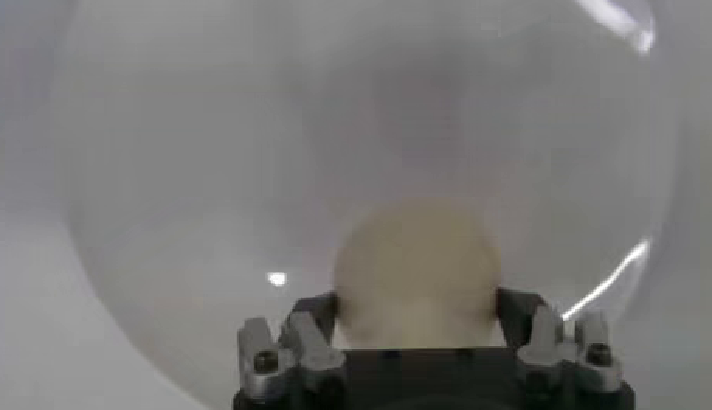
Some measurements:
the plate located at [185, 132] depth estimate: 272 millimeters
pixel [625, 31] depth from viewpoint: 263 millimeters
the plate located at [185, 132]–pixel [222, 407] distance: 145 millimeters
pixel [352, 132] to pixel [621, 229] dist: 158 millimeters
pixel [576, 146] depth (from camera): 271 millimeters
pixel [621, 229] range from camera: 271 millimeters
viewer distance to pixel [278, 78]: 272 millimeters
est. distance pixel [360, 79] to pixel [576, 146]: 124 millimeters
